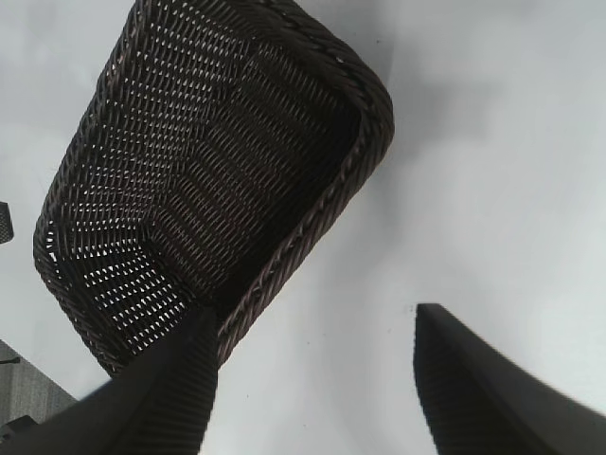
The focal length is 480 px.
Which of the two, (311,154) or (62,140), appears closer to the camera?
(311,154)

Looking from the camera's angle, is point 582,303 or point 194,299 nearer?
point 582,303

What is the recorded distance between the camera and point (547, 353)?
0.286m

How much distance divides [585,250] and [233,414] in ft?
0.921

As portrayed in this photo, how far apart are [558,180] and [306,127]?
6.57 inches

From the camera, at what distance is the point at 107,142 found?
0.350m

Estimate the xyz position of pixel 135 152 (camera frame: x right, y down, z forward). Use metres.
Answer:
(-0.129, -0.049, 0.370)

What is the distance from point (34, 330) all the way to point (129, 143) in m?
0.284

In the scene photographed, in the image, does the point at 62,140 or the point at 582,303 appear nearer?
the point at 582,303

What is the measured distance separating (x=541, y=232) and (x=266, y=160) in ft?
0.635

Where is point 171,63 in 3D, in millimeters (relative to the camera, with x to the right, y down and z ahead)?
(-94, -108, 342)

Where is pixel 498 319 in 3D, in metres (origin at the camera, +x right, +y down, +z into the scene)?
(0.117, 0.063, 0.298)

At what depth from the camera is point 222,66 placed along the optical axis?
369mm

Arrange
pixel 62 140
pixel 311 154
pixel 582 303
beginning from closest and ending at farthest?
pixel 582 303 < pixel 311 154 < pixel 62 140

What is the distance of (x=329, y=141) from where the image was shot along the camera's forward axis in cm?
34.3

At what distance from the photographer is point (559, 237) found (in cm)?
28.2

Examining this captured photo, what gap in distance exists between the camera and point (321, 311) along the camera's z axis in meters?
0.353

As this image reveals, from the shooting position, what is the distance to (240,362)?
386 millimetres

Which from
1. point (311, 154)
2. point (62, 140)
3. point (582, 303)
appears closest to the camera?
point (582, 303)

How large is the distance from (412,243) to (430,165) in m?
0.052

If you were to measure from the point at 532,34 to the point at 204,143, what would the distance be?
0.244 metres

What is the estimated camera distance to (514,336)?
0.966 feet

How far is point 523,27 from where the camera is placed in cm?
28.9
